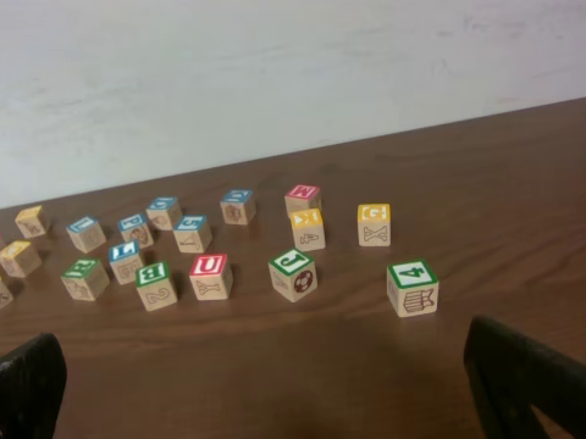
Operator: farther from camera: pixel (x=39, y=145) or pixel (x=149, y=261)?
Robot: pixel (x=39, y=145)
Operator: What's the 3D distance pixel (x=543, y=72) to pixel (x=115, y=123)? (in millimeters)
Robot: 640
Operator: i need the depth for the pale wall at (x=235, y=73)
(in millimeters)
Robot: 555
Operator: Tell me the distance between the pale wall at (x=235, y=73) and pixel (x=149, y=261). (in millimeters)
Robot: 295
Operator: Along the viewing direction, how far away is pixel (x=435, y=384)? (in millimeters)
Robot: 269
